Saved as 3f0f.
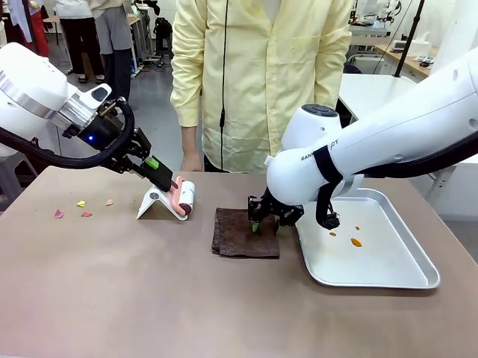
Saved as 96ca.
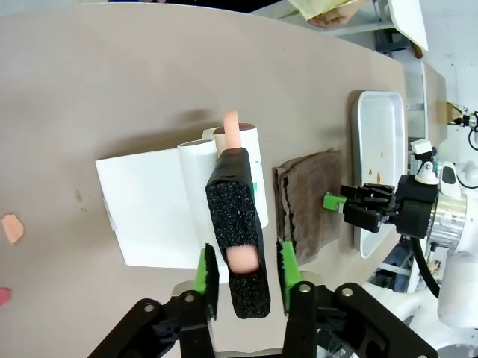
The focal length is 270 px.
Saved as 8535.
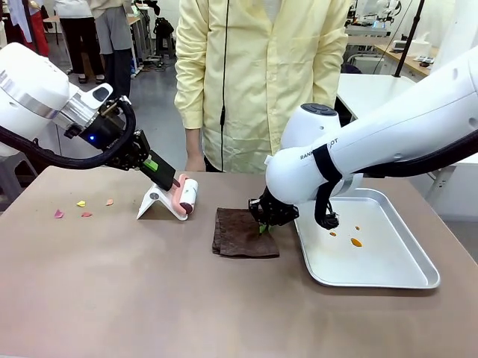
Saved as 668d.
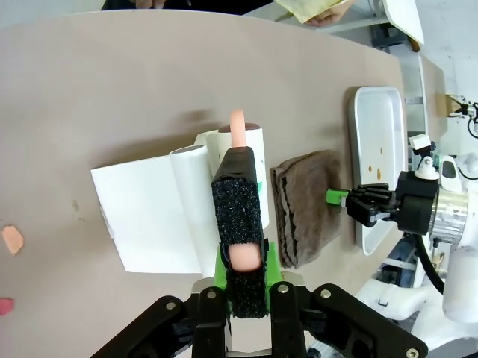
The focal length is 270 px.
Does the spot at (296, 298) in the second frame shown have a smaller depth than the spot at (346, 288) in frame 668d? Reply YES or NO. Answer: YES
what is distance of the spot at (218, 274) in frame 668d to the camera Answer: 12.1 centimetres
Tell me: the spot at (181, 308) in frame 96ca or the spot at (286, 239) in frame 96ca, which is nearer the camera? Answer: the spot at (181, 308) in frame 96ca
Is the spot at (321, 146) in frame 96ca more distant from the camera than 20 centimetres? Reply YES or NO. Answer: YES
